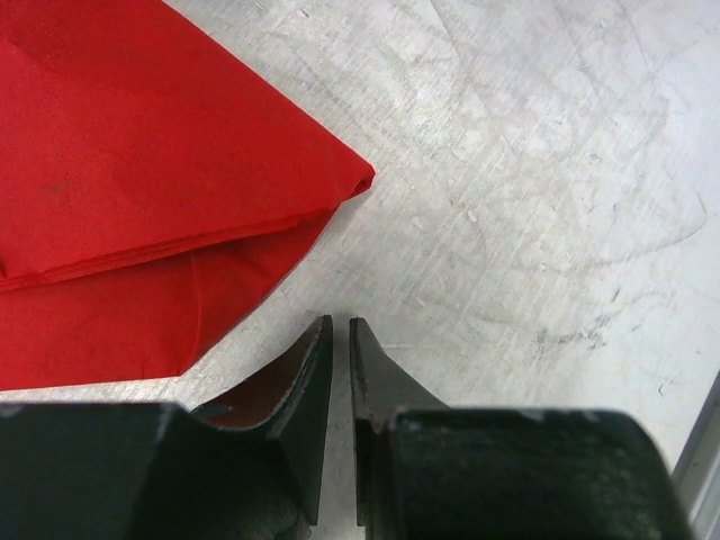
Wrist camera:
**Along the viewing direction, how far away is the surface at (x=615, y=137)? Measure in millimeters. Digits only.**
188

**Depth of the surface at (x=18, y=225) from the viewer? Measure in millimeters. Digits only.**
130

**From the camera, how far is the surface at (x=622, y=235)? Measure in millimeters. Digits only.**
182

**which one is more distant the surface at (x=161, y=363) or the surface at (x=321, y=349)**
surface at (x=161, y=363)

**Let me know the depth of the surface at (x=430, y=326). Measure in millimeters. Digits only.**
161

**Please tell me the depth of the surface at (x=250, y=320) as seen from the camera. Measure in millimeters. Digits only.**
150

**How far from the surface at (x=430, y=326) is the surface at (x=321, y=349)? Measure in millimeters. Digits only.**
55

